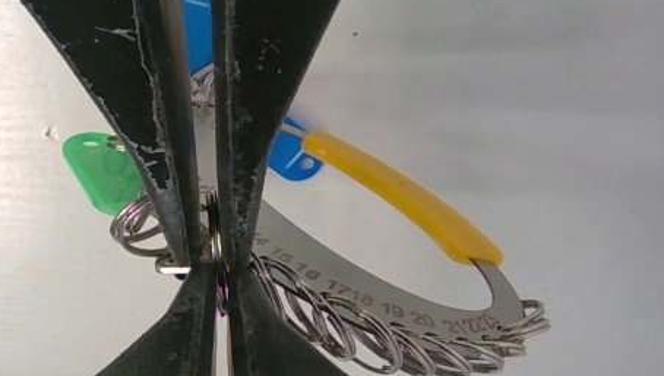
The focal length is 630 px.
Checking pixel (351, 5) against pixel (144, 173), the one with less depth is pixel (144, 173).
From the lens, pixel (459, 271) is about three hundred five millimetres away.
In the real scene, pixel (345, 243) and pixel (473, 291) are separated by sixty-six millimetres, point to point.
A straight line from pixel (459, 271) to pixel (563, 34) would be one hundred eleven millimetres long.
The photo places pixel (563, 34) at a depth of two hundred seventy-nine millimetres.
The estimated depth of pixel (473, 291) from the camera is three hundred nine millimetres.
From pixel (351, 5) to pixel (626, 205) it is one hundred fifty-five millimetres.
